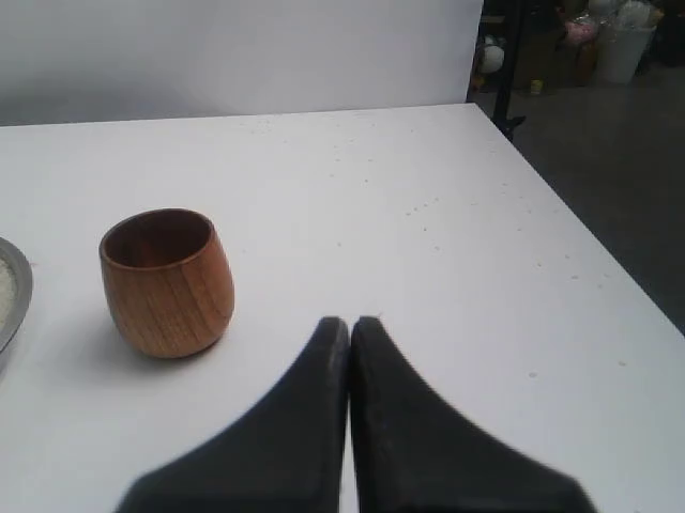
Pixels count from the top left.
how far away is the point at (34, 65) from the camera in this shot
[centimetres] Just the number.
65.4
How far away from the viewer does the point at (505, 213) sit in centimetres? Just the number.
49.0
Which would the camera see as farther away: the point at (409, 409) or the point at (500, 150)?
point at (500, 150)
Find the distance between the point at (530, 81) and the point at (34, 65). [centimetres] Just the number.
254.3
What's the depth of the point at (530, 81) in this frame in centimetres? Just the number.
273.1
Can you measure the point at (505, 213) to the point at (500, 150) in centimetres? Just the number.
13.8
